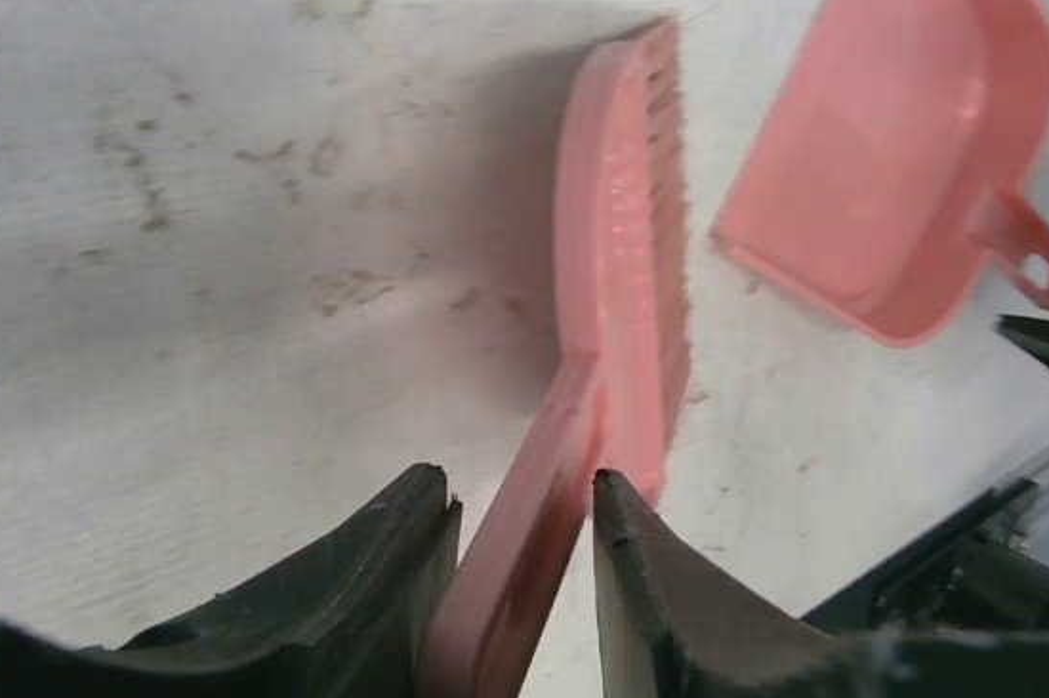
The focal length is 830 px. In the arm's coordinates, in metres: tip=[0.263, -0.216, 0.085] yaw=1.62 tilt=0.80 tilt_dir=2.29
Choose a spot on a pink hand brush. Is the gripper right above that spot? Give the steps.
Pink hand brush: pixel (603, 153)
Going straight down, the gripper lands at: (332, 355)
Gap right in the image: about 0.043 m
Gap up in the image: about 0.051 m
Image right, in the arm's axes = (cos(yaw), sin(yaw)) = (cos(1.62), sin(1.62)) = (-0.049, 0.999)
Image up, in the arm's axes = (-sin(yaw), cos(yaw)) = (-0.999, -0.049)
Move = gap right * image right + gap up * image up = 0.043 * (-0.049, 0.999) + 0.051 * (-0.999, -0.049) = (-0.053, 0.040) m
Target = tip + move = (0.263, -0.216) + (-0.053, 0.040) = (0.210, -0.176) m
Length of the move = sqrt((-0.053)^2 + 0.040^2) = 0.066 m
Lined up (within 0.02 m)? 0.066 >= 0.02, so no
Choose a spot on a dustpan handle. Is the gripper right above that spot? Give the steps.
Dustpan handle: pixel (1004, 214)
Going straight down, the gripper lands at: (332, 355)
Gap right in the image: about 0.279 m
Gap up in the image: about 0.004 m
Image right, in the arm's axes = (cos(yaw), sin(yaw)) = (cos(1.62), sin(1.62)) = (-0.049, 0.999)
Image up, in the arm's axes = (-sin(yaw), cos(yaw)) = (-0.999, -0.049)
Move = gap right * image right + gap up * image up = 0.279 * (-0.049, 0.999) + 0.004 * (-0.999, -0.049) = (-0.018, 0.279) m
Target = tip + move = (0.263, -0.216) + (-0.018, 0.279) = (0.245, 0.063) m
Length of the move = sqrt((-0.018)^2 + 0.279^2) = 0.280 m
Lined up (within 0.02 m)? 0.280 >= 0.02, so no
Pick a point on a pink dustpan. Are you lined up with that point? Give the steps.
Pink dustpan: pixel (874, 210)
Going straight down, the gripper lands at: (332, 355)
Gap right in the image: about 0.232 m
Gap up in the image: about 0.007 m
Image right, in the arm's axes = (cos(yaw), sin(yaw)) = (cos(1.62), sin(1.62)) = (-0.049, 0.999)
Image up, in the arm's axes = (-sin(yaw), cos(yaw)) = (-0.999, -0.049)
Move = gap right * image right + gap up * image up = 0.232 * (-0.049, 0.999) + 0.007 * (-0.999, -0.049) = (-0.018, 0.231) m
Target = tip + move = (0.263, -0.216) + (-0.018, 0.231) = (0.245, 0.015) m
Length of the move = sqrt((-0.018)^2 + 0.231^2) = 0.232 m
Lined up (within 0.02 m)? 0.232 >= 0.02, so no
